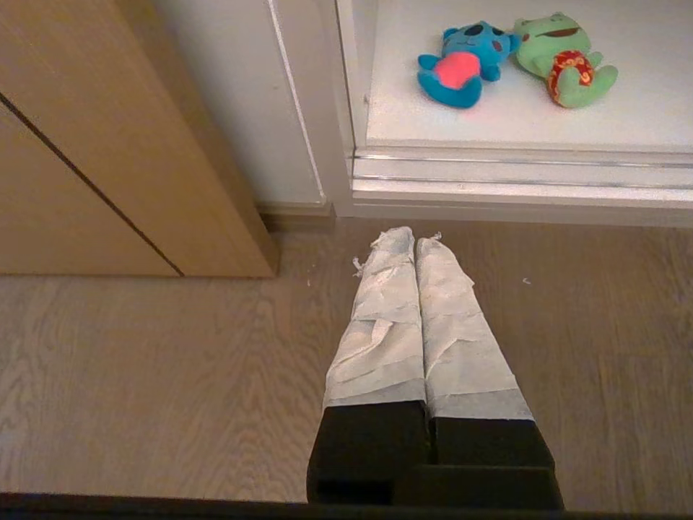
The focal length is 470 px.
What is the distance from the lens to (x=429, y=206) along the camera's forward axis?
818mm

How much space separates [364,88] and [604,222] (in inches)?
18.88

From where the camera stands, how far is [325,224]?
0.84 meters

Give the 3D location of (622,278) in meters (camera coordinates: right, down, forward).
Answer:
(0.463, 0.031, 0.761)

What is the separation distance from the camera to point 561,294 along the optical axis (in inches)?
29.93

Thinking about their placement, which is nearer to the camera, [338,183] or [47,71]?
[47,71]

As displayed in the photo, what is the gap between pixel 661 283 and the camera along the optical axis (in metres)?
0.75

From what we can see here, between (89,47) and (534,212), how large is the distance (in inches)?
26.93

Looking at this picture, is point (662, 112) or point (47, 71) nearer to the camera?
point (47, 71)

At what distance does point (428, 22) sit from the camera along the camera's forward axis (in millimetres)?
944

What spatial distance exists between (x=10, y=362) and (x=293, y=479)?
1.757 feet

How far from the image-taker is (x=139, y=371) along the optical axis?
0.78m

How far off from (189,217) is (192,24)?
0.756 ft

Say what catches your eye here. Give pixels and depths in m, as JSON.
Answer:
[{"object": "brown wooden side panel", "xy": [46, 144], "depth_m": 0.494}, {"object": "floor", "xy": [83, 375], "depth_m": 0.788}]

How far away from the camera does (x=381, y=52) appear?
923 millimetres

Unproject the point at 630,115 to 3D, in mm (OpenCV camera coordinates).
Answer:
(500, -253, 800)

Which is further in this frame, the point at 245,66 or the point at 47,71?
the point at 245,66

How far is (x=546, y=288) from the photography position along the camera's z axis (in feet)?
2.52
